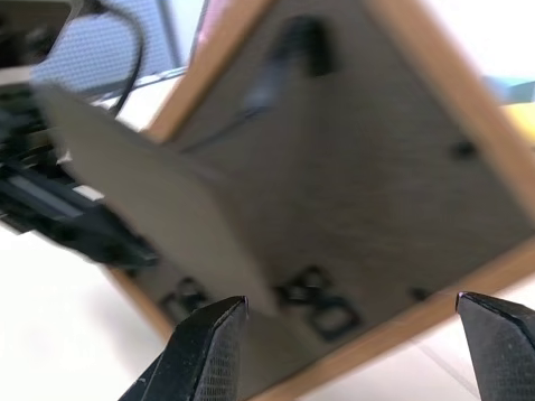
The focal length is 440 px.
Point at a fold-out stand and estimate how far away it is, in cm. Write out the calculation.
Location: (372, 188)
Endpoints: (204, 44), (412, 336)
Size in pixels = sqrt((412 - 204)**2 + (336 - 44)**2) = 359 px
Real size ~ 11.8 cm
Depth = focal length * real size / size in pixels = 440 * 11.8 / 359 = 14.5 cm
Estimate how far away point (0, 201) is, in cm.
17.4
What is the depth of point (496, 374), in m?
0.084
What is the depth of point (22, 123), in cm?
17.3
